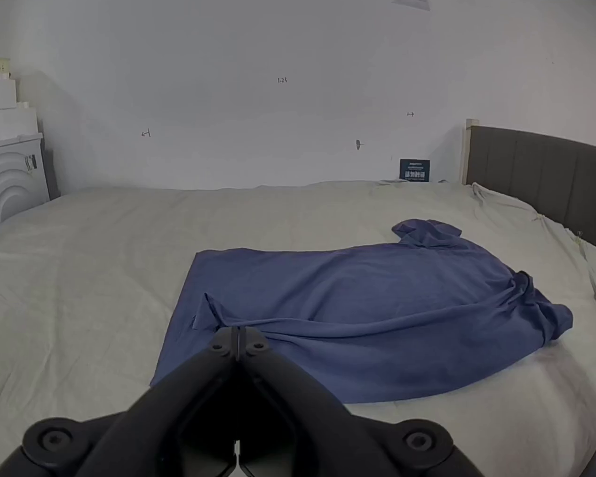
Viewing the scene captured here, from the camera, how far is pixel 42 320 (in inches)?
10.53

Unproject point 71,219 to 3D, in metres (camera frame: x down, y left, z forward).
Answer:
(-0.048, 0.716, 0.636)

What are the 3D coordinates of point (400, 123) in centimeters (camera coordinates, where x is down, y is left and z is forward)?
(-52.1, -50.5, 114.3)

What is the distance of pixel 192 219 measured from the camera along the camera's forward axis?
0.702 m

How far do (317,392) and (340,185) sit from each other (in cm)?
109.5

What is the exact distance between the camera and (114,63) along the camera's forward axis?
85.4cm

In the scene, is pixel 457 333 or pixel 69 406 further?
pixel 457 333

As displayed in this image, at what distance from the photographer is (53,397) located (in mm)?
175

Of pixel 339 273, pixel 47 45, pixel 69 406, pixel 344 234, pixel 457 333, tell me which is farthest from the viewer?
pixel 47 45

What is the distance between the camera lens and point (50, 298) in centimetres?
31.4

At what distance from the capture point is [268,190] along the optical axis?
101.7 cm

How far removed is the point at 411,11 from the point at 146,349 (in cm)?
158.6

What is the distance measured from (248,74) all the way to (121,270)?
3.156ft

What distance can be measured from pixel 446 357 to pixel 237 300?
1.014 ft

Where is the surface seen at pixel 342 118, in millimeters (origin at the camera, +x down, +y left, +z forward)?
(-524, -218, 1110)

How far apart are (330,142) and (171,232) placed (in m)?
0.825

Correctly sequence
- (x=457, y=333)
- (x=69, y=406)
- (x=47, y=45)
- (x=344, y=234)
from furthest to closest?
(x=47, y=45)
(x=344, y=234)
(x=457, y=333)
(x=69, y=406)

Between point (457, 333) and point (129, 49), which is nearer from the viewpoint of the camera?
point (457, 333)

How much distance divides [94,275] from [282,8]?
122.9 centimetres

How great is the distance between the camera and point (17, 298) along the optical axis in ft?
0.928

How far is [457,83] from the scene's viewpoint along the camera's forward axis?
108.5 centimetres

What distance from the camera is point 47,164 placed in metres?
0.984
